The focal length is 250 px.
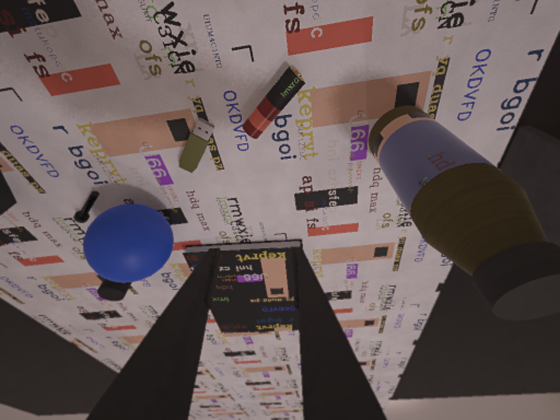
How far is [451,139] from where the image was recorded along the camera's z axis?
135 millimetres

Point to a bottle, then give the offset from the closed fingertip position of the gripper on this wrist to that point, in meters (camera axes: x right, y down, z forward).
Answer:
[469, 213], offset (0.088, -0.018, -0.012)

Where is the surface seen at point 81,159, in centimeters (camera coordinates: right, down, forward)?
(-16.0, -4.1, 20.4)

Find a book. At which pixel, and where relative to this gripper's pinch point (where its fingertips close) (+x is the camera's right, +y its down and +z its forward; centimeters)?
(252, 284), offset (-2.2, 6.9, 18.2)

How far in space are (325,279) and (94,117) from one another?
0.275 metres

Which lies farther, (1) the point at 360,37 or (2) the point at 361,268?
(2) the point at 361,268

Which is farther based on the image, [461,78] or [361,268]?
[361,268]

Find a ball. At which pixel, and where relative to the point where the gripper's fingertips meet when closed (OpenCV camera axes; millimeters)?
[128, 243], offset (-102, 6, 74)

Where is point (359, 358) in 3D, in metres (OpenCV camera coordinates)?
(0.147, 0.274, 0.468)

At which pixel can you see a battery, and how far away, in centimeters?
(273,103), 16.3 centimeters

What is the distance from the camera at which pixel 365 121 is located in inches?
7.30

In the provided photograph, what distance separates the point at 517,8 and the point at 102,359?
2.257 ft

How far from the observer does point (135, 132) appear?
190mm

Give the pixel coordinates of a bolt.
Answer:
[88,207]

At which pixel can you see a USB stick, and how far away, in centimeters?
(196, 146), 18.9 centimeters

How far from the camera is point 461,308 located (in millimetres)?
2012

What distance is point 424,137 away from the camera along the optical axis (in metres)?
0.141

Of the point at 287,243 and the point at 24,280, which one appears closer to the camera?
the point at 287,243

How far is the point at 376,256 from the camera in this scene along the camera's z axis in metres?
0.283

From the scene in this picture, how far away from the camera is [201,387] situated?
57.4 centimetres

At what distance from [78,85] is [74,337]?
0.425 meters

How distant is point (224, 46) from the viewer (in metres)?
0.155
